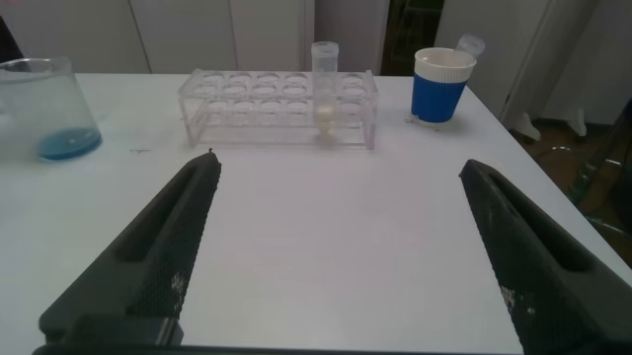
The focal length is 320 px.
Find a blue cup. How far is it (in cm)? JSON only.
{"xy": [444, 64], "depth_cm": 43.7}
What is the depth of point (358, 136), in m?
0.427
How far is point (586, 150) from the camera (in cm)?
161.9
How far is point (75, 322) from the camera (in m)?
0.061
